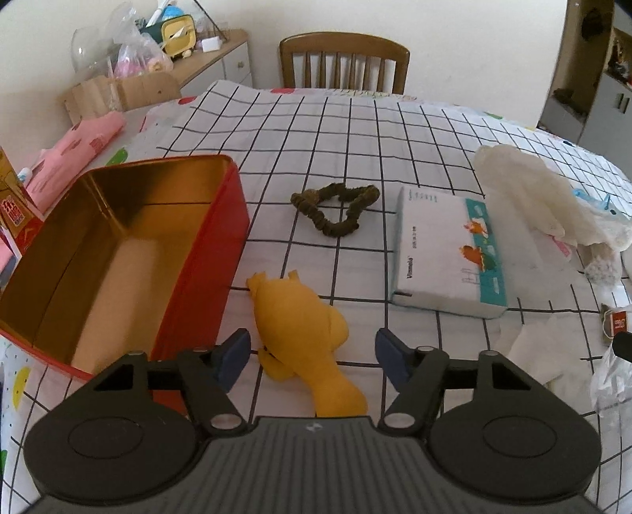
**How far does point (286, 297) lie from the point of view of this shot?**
16.9 centimetres

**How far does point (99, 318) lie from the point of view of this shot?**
20.2 centimetres

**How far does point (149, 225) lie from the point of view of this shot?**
26.3 centimetres

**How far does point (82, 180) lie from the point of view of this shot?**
22.8 centimetres

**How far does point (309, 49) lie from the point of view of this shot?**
84.7 centimetres

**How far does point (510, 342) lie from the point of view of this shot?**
17.9 centimetres

